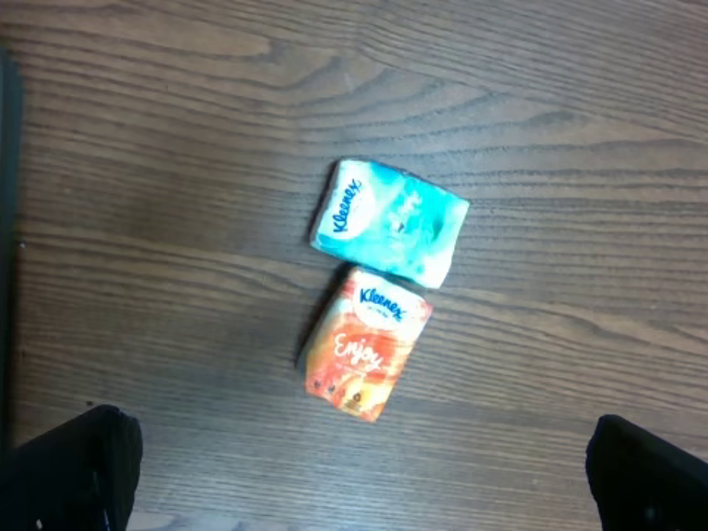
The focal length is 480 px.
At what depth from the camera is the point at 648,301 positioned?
31.2cm

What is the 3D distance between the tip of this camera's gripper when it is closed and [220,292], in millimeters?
199

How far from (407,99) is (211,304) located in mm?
165

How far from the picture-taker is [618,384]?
31.6 centimetres

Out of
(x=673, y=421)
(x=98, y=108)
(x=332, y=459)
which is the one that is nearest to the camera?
(x=98, y=108)

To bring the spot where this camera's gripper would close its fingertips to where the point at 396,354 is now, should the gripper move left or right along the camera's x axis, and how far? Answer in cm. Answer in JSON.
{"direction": "right", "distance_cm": 2.3}

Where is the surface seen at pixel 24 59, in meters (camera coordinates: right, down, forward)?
(-0.174, -0.109, 0.252)

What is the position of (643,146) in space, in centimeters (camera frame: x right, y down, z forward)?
(18.4, -7.6, 30.1)

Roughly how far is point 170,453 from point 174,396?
0.035 metres

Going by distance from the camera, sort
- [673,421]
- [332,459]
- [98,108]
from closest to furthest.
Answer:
[98,108] < [332,459] < [673,421]

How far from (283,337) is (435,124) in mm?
155

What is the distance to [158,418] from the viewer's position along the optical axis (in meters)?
0.280

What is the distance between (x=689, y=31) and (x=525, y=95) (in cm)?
11.7

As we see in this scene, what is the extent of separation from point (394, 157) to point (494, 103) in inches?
2.73

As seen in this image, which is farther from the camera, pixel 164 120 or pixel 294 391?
pixel 294 391

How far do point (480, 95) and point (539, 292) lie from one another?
127 millimetres

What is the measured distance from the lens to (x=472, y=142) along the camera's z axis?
11.29 inches

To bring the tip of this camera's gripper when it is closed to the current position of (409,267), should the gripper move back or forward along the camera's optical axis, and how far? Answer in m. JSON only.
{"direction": "forward", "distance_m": 0.165}

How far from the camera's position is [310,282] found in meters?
0.283

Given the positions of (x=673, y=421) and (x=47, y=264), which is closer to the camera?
(x=47, y=264)

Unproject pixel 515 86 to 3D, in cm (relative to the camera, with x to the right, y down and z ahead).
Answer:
(9.7, -10.8, 28.6)

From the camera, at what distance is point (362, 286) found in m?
0.261

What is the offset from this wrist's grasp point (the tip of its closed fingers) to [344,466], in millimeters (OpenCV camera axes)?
(-6, 92, 203)

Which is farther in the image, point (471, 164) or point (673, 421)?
point (673, 421)

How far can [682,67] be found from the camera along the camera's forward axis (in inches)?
11.76

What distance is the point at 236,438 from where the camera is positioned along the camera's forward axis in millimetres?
288

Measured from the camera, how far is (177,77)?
0.262m
